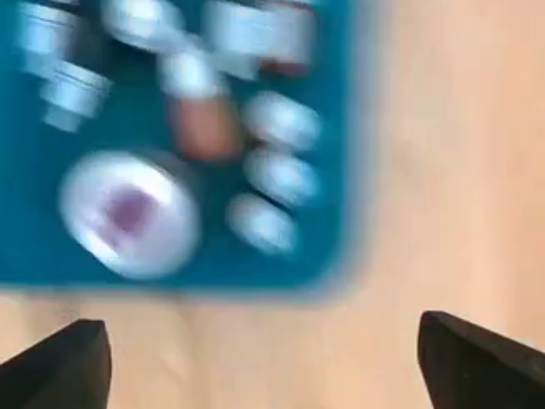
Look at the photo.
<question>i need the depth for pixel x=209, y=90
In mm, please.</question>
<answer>It's roughly 224 mm from the lens.</answer>
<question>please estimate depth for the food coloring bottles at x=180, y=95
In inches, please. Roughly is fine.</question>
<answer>9 in from the camera.</answer>
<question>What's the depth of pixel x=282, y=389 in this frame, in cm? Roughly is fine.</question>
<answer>It's roughly 24 cm from the lens.</answer>
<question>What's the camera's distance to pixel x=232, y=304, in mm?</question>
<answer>Maybe 233 mm.</answer>
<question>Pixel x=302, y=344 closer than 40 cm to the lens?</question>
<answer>Yes</answer>
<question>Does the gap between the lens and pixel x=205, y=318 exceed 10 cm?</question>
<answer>Yes</answer>
